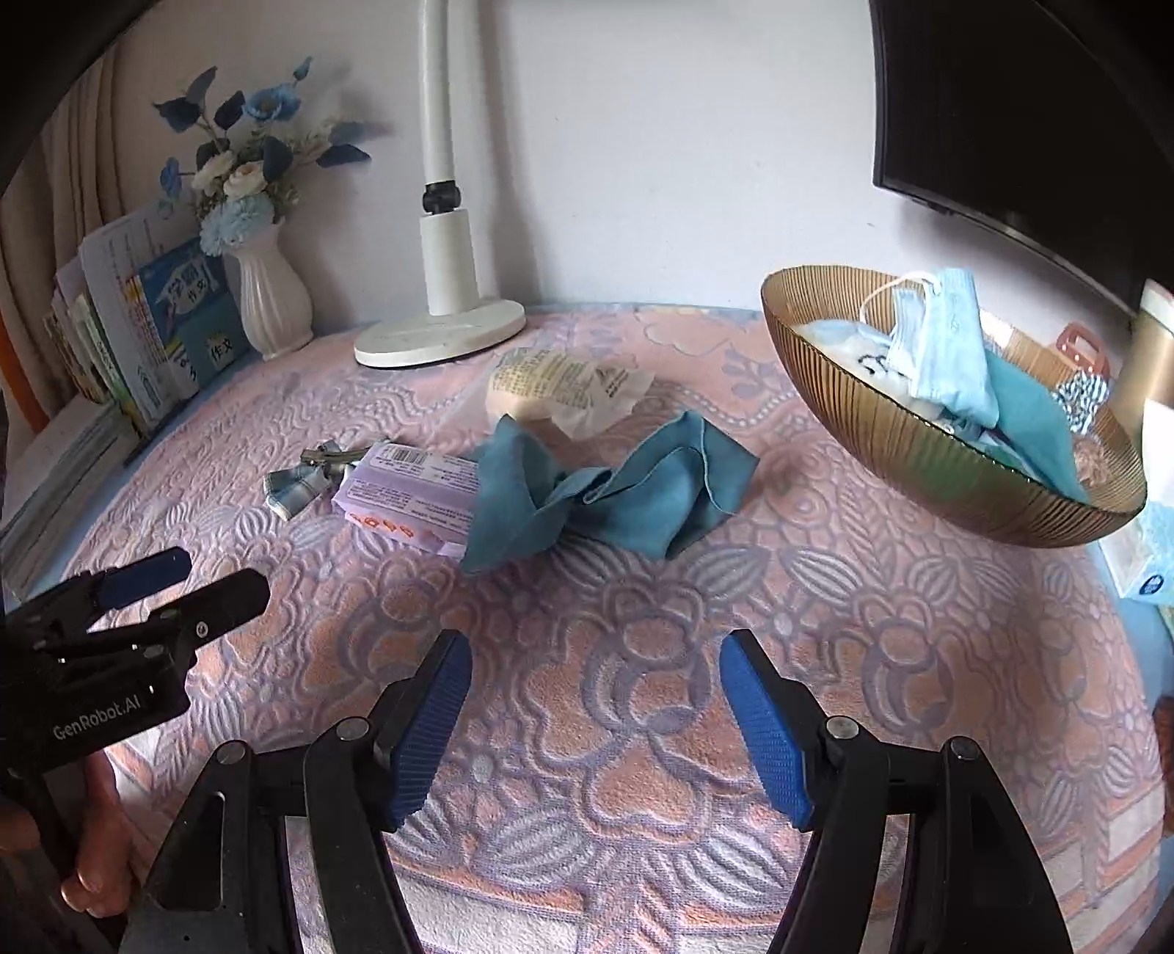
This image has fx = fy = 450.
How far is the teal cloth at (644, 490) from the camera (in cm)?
17.8
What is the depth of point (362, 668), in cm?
15.1
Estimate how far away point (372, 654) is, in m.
0.15
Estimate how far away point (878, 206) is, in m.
0.29
